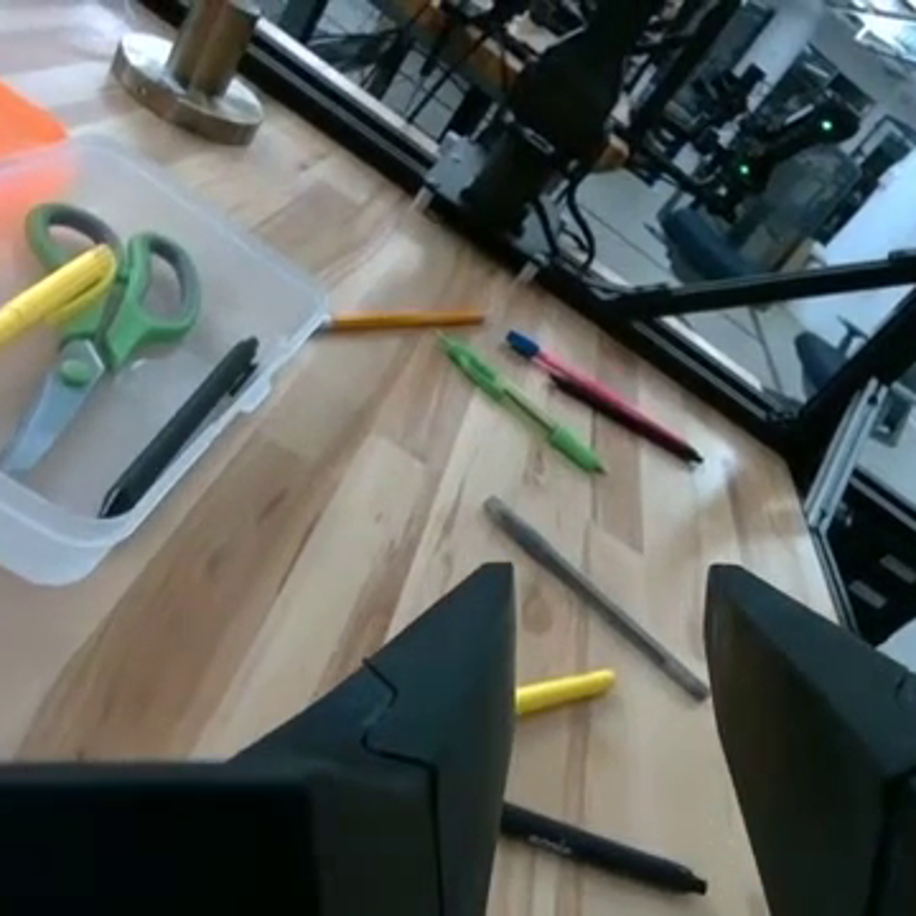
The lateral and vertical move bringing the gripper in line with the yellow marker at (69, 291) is 20.0 cm to the left and 1.0 cm up.
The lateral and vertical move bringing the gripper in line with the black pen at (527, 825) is 1.8 cm to the left and 16.4 cm down.
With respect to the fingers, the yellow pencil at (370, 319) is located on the left.
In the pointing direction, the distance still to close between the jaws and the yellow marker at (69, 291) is 23.0 cm.
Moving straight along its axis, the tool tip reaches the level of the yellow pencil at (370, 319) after 39.3 cm.
